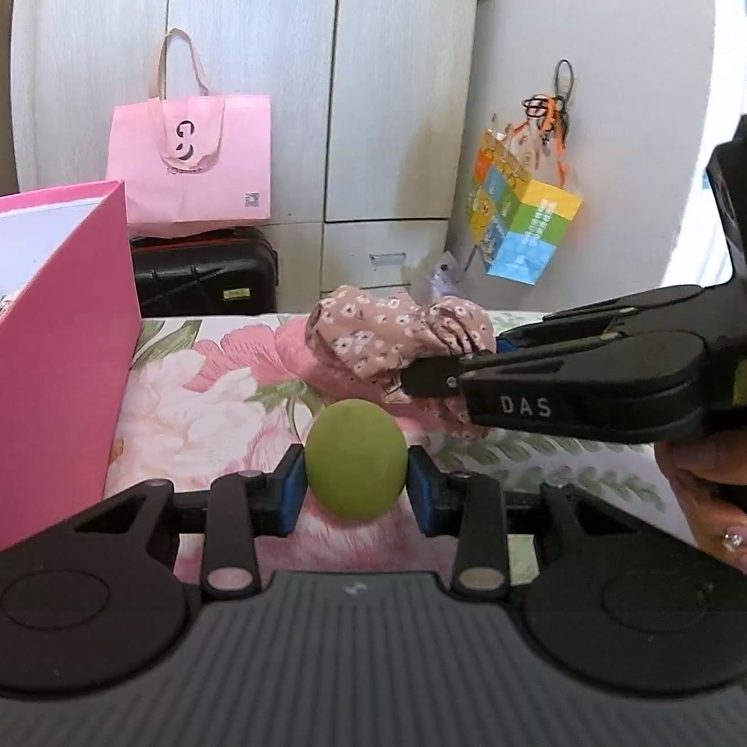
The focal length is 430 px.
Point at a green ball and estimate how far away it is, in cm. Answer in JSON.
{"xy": [355, 447], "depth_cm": 12.6}
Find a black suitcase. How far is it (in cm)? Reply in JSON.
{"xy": [211, 273], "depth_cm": 71.8}
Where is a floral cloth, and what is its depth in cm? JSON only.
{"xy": [221, 392], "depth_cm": 24.4}
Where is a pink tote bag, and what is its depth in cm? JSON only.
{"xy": [192, 162], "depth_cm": 68.7}
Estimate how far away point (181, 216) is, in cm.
70.2
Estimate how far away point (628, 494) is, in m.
0.20
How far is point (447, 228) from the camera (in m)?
1.10
